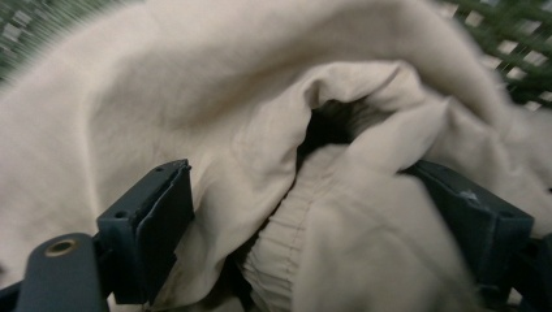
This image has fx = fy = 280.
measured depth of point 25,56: 0.243 meters
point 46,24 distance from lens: 0.241 meters
